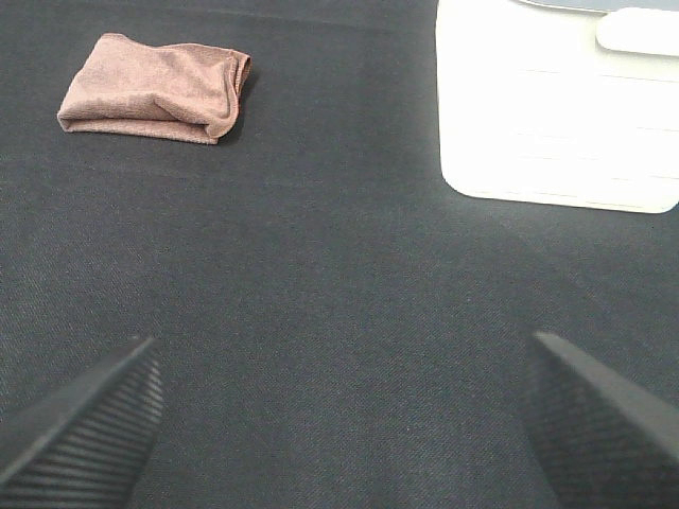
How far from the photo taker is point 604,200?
41.2 cm

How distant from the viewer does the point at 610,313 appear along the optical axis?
36.3 centimetres

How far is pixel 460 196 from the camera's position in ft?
1.405

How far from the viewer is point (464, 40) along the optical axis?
13.66 inches

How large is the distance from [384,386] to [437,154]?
0.218 m

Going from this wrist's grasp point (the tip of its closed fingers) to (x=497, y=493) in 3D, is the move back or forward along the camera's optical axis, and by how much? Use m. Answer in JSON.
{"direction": "forward", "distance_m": 0.169}

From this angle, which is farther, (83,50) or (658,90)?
(83,50)

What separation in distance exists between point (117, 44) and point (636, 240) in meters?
0.500

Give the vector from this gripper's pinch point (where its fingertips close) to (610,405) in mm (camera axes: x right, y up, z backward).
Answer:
(44, 4, 33)

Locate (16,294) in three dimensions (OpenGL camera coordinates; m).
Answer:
(-0.216, -0.039, -0.359)

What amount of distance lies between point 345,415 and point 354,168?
0.687 feet

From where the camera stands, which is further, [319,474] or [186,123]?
[186,123]

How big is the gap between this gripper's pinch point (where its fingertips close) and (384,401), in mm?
212

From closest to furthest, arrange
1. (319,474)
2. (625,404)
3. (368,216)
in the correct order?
1. (625,404)
2. (319,474)
3. (368,216)

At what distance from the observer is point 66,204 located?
40.9 cm

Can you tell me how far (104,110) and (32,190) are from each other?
3.75 inches

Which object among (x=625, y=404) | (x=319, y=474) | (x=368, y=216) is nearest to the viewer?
(x=625, y=404)

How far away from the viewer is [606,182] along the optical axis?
1.294ft

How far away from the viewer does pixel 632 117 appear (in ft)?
1.120

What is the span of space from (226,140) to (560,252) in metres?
0.286

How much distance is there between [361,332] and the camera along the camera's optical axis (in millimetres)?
348

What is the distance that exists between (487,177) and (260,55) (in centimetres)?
27.6

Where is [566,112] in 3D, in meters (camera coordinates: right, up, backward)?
(0.145, 0.079, -0.344)

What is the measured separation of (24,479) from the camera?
0.227 ft

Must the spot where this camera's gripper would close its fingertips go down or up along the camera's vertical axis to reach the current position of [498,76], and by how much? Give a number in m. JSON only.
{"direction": "up", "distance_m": 0.129}

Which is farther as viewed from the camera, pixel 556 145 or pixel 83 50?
pixel 83 50

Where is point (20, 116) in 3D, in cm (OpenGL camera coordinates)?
(-28.2, 10.6, -47.3)
